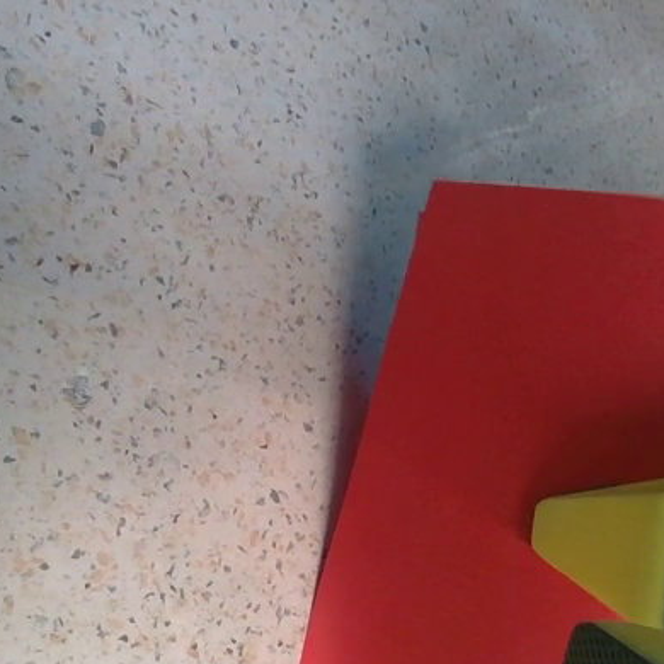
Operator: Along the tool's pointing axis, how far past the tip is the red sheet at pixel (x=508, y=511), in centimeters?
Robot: 9.3
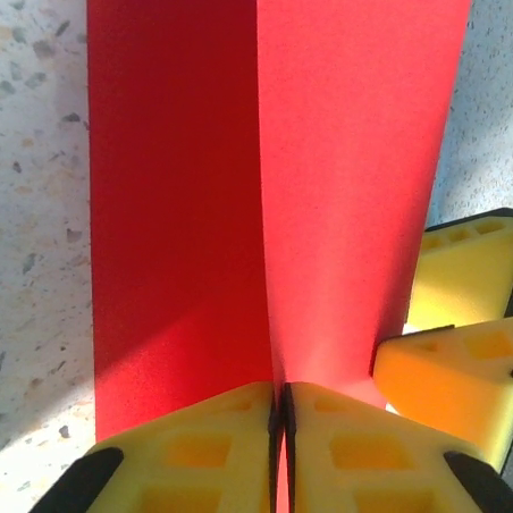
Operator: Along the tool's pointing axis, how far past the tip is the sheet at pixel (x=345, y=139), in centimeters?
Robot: 1.7
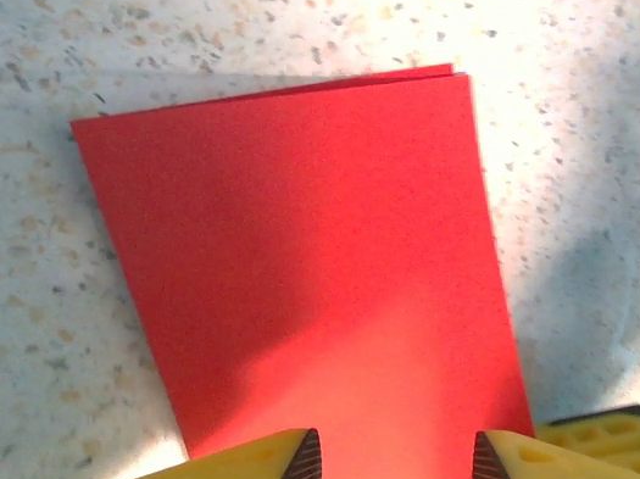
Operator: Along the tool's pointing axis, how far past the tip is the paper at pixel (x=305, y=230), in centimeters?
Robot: 3.1
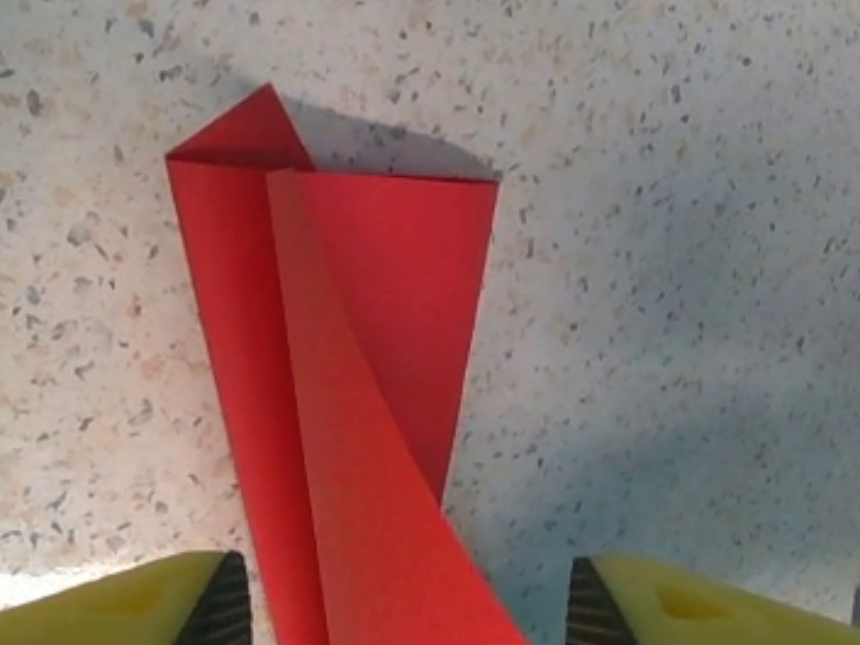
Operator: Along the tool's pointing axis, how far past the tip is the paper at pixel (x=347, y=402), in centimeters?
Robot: 6.7
